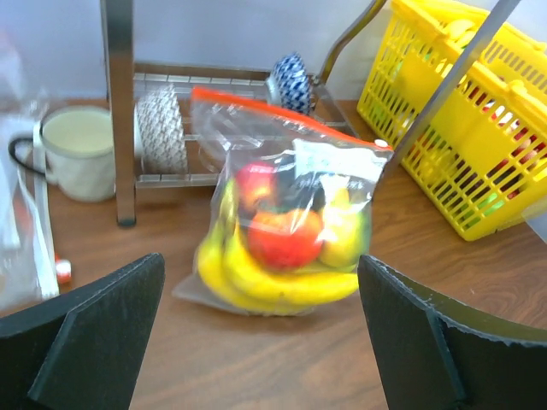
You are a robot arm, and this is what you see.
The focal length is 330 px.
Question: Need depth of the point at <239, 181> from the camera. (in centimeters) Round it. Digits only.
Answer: 35

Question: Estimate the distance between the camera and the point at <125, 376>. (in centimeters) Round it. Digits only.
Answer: 11

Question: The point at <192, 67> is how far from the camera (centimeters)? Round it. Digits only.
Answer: 58

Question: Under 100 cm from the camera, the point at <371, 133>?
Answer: yes

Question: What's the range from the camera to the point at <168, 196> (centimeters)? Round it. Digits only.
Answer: 47

